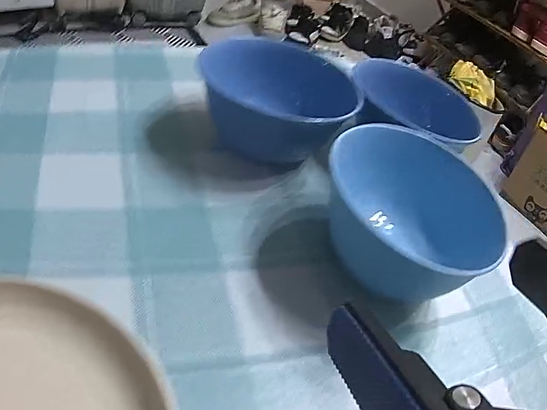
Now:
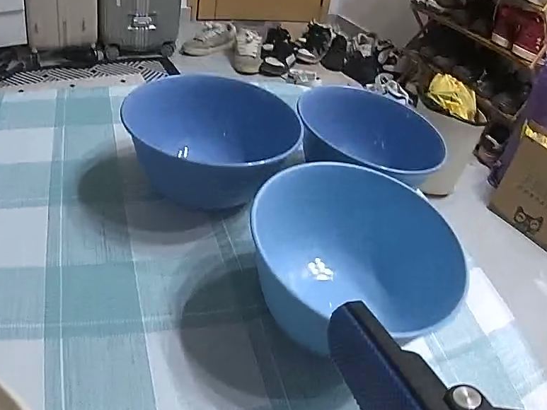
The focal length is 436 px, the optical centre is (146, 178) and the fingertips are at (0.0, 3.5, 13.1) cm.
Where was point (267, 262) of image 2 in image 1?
[348, 207]
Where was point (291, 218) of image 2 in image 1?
[360, 170]
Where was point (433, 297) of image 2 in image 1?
[477, 252]
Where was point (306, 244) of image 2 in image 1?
[371, 197]
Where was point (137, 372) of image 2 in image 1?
[220, 309]
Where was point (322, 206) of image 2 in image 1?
[384, 164]
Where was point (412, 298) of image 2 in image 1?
[458, 254]
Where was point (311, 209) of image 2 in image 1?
[375, 165]
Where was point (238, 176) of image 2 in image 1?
[305, 132]
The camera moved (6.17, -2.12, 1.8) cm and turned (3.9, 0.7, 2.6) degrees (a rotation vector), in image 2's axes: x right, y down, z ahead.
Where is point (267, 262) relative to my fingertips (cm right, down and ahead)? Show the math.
In image 1: (348, 207)
Lens distortion: too large to triangulate
Estimated depth: about 24.8 cm
Right of the camera: about 7.2 cm
Down from the camera: about 5.0 cm
Offset = (right, down, depth) - fingertips = (7.2, 5.0, 24.8) - (0.0, 3.5, 13.1) = (7.2, 1.5, 11.7) cm
If I closed now, would that point be between the fingertips? no
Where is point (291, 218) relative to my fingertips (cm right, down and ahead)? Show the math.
In image 1: (360, 170)
Lens distortion: too large to triangulate
Estimated depth: about 32.7 cm
Right of the camera: about 11.4 cm
Down from the camera: about 3.1 cm
Offset = (right, down, depth) - fingertips = (11.4, 3.1, 32.7) - (0.0, 3.5, 13.1) = (11.4, -0.4, 19.6) cm
If I closed now, would that point be between the fingertips? no
